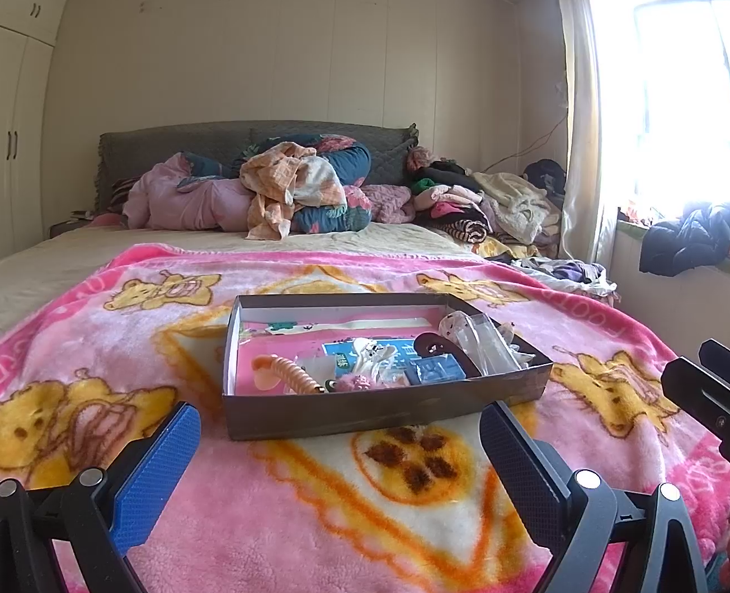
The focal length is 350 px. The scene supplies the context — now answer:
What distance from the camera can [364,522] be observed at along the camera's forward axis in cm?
17.3

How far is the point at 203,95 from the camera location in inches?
75.25

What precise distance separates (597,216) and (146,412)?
205.8 centimetres

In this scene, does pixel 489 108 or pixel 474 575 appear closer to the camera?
pixel 474 575

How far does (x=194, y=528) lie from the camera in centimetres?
14.3

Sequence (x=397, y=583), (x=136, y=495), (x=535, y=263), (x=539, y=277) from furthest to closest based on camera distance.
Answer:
(x=535, y=263) > (x=539, y=277) > (x=397, y=583) > (x=136, y=495)

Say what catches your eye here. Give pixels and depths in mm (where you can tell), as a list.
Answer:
- orange spiral hair tie (296, 379)
- shallow dark cardboard box (382, 417): 252 mm
- dark hair clip (442, 347)
- window (719, 85)
- pink bear blanket (283, 513): 170 mm

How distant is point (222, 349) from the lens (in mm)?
355

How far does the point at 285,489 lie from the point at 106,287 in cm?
55.8

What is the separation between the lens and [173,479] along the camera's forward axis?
78mm

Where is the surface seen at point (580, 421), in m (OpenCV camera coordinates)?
(0.206, 0.114, 0.264)

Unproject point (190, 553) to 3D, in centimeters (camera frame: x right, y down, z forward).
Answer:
(-9.0, 13.7, 12.8)

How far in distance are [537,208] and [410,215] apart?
0.739 metres

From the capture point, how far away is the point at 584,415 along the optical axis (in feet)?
0.884

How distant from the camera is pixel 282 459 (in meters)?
0.214

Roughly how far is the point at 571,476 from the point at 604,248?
80.82 inches

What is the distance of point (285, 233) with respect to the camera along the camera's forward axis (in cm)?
118.7

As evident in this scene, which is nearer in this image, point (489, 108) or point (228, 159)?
point (228, 159)
